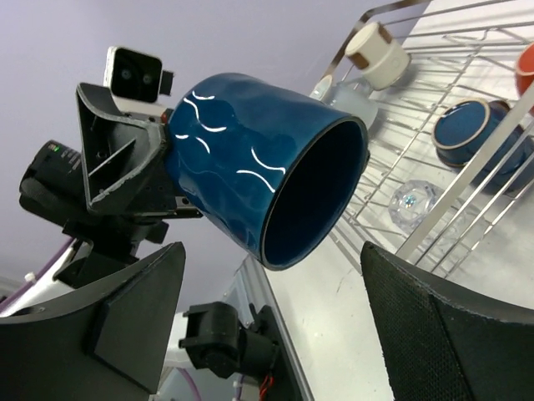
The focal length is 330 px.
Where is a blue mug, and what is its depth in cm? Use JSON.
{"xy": [268, 160], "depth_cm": 13.7}
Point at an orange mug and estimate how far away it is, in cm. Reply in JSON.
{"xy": [521, 75], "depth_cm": 27.2}
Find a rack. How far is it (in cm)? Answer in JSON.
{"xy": [464, 46], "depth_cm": 47.0}
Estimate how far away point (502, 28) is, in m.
0.424
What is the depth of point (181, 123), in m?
0.168
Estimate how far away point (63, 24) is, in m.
0.522
